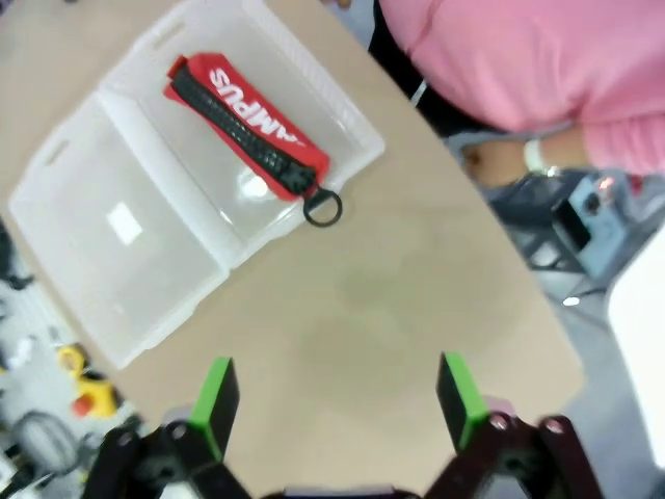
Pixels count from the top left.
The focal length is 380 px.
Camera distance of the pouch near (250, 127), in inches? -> 13.7 inches
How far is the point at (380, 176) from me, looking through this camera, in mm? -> 451 millimeters
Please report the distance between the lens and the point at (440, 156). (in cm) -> 44.7 centimeters
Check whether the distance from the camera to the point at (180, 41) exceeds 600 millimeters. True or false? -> False
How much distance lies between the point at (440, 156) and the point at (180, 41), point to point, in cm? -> 36.5 centimeters
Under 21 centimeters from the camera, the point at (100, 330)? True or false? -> False
